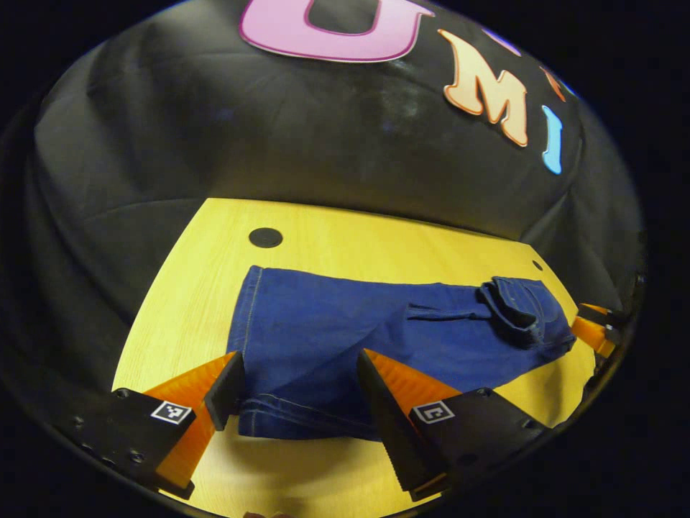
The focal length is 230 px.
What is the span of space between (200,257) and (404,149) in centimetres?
41.0

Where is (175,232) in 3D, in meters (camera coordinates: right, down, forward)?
(-0.386, -0.073, 0.421)

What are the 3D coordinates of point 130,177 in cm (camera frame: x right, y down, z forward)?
(-41.9, -19.8, 28.3)

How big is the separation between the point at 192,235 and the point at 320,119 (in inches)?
12.04

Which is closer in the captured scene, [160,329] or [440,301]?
[160,329]

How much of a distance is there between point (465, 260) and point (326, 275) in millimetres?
336

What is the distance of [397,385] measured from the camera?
0.101 metres

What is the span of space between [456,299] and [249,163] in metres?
0.432

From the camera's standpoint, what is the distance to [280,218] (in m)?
0.409

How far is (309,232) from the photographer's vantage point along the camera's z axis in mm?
393

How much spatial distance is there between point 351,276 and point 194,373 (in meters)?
0.256

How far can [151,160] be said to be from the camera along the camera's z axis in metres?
0.282

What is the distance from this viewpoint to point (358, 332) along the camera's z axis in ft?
0.761

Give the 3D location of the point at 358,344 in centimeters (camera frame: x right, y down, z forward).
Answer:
(1.6, 9.8, 21.8)

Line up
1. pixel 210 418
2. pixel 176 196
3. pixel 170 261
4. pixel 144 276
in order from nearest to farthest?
pixel 210 418 → pixel 170 261 → pixel 176 196 → pixel 144 276

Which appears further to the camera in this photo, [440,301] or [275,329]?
[440,301]

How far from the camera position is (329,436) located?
0.133m

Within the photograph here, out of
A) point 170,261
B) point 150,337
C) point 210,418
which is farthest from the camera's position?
point 170,261

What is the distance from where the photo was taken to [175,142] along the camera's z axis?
276 millimetres

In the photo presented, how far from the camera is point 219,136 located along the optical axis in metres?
0.299

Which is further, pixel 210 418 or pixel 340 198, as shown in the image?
pixel 340 198

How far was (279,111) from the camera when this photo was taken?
0.948 ft

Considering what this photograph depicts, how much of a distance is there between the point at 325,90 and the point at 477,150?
35.0 centimetres
